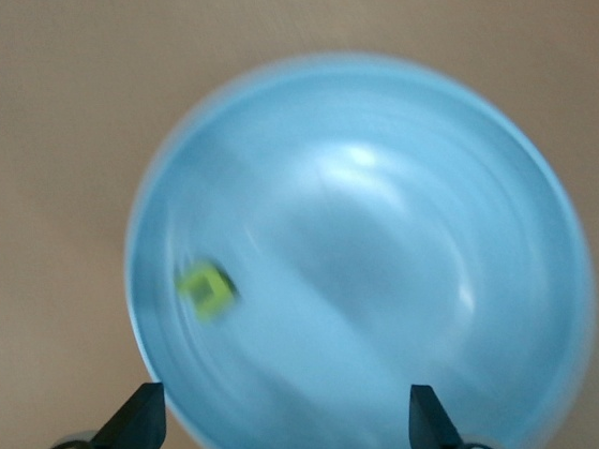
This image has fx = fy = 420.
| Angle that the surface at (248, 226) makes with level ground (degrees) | 4 |
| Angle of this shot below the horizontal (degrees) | 75 |
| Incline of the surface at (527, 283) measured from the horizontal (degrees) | 26 |
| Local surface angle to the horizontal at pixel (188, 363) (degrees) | 34 |
